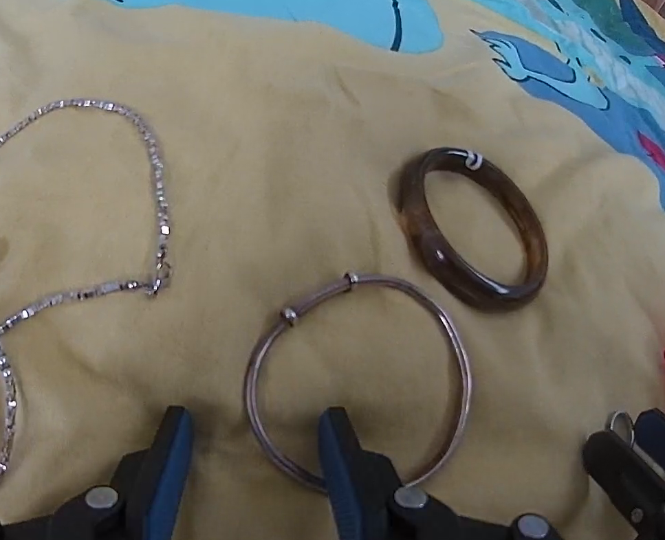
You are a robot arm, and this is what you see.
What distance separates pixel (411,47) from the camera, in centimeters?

23.4

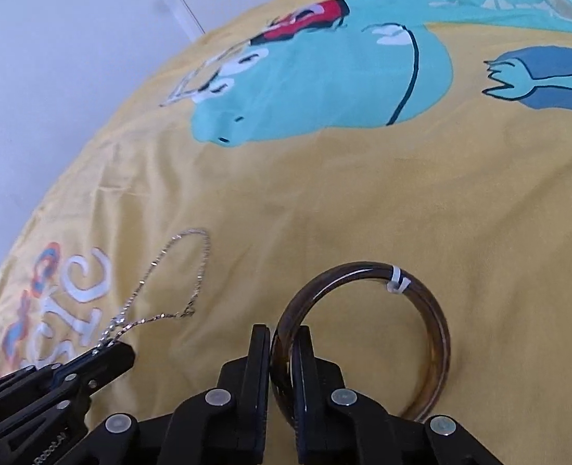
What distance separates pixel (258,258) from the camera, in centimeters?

19.6

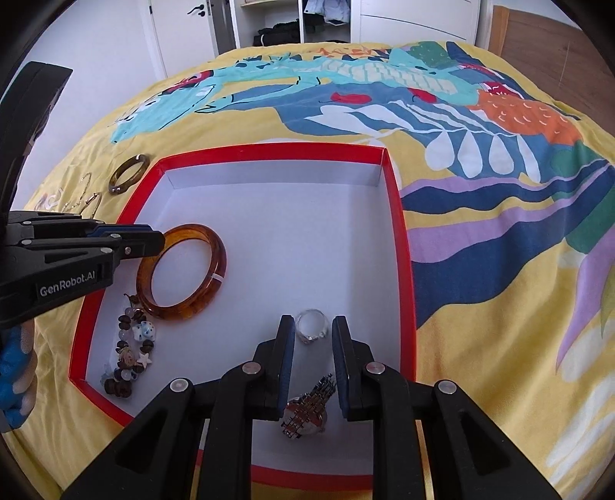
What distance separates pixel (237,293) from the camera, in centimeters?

14.6

